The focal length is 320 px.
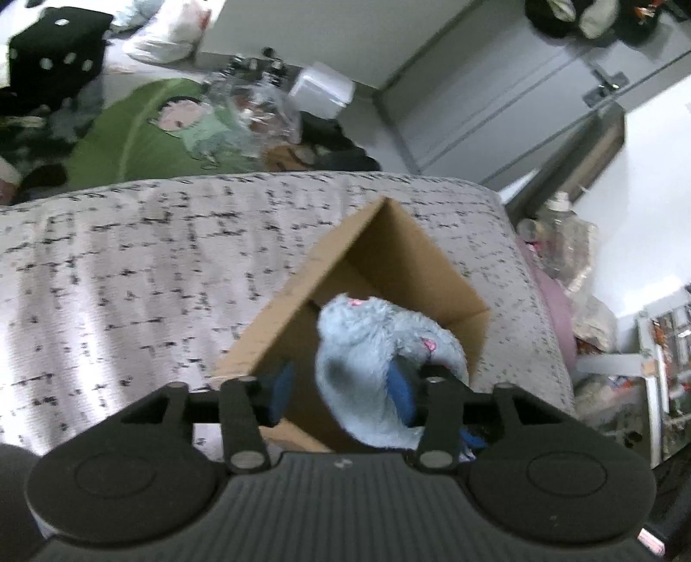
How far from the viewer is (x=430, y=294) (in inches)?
12.21

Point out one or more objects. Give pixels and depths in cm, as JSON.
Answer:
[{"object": "speckled bed cover", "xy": [130, 260], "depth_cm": 20.8}, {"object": "fluffy grey-blue plush toy", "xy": [367, 346], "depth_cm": 14.8}, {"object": "green cushion", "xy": [143, 138], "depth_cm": 69.5}, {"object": "open cardboard box", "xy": [389, 242], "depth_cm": 29.5}]

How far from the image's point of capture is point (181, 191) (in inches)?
9.89

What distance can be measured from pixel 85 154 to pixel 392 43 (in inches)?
49.52

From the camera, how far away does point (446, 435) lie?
2.70 inches

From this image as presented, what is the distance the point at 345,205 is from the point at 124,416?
32.3 centimetres

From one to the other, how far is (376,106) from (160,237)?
4.941 ft

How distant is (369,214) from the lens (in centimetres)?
24.8

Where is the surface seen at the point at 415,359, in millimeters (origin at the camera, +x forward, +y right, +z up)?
(148, 35, -33)

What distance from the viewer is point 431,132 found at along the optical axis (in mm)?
1255

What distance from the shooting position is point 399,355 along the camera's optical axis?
0.146m

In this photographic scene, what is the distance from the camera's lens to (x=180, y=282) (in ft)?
0.759

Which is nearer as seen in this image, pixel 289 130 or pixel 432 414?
pixel 432 414

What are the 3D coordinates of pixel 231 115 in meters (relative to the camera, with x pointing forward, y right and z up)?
(0.839, -0.337, 0.529)

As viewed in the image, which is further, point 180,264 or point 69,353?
point 180,264

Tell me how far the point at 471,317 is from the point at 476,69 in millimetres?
1246

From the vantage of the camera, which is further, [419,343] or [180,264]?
[180,264]

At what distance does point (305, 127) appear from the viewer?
0.996 m
